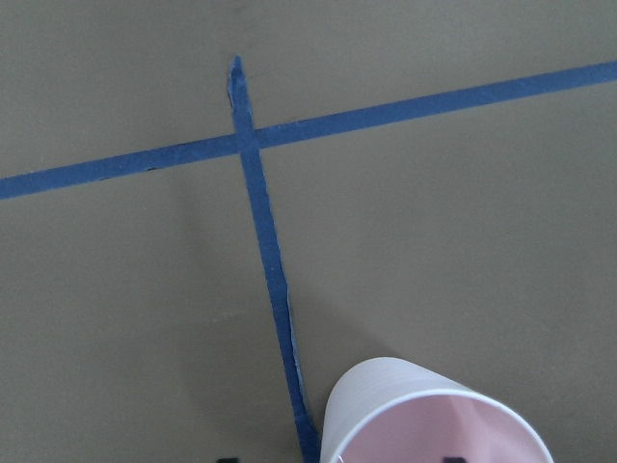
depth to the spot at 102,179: 22.0 centimetres.
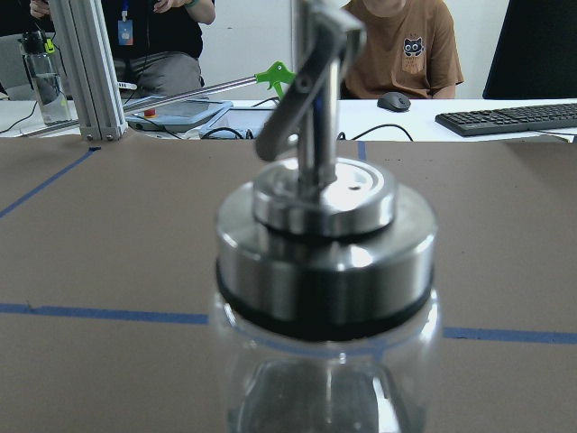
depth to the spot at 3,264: 37.1 centimetres.
